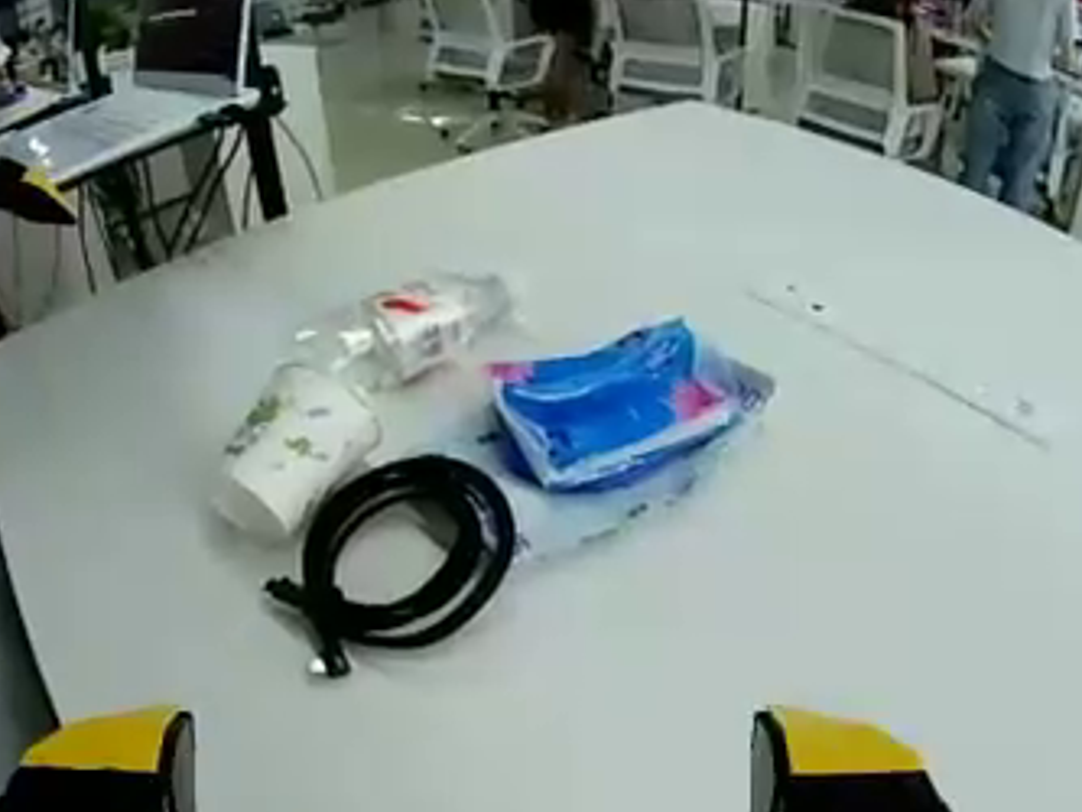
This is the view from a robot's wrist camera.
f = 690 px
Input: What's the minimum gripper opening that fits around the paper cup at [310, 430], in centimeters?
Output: 5.8 cm
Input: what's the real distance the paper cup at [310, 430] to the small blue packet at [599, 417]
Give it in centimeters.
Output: 16.1 cm
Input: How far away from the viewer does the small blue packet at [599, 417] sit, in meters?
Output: 0.385 m
